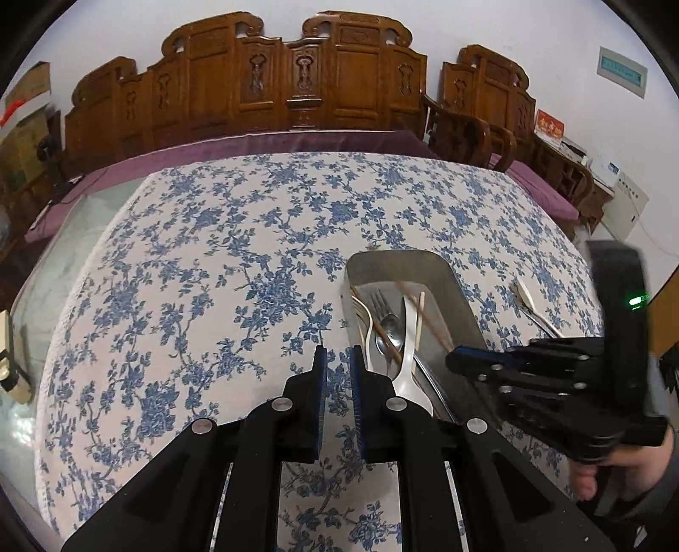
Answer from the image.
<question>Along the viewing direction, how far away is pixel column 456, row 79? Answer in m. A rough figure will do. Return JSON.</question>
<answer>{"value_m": 0.94}</answer>
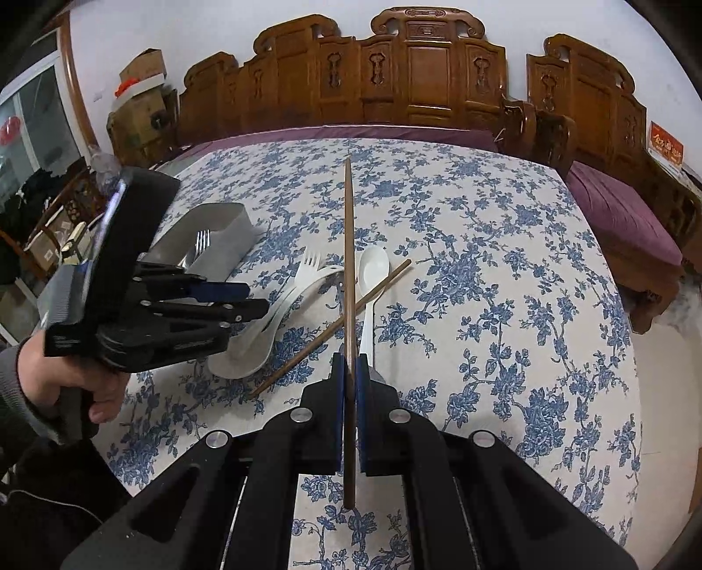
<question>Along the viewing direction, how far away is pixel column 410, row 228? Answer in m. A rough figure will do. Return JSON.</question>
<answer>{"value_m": 0.34}</answer>
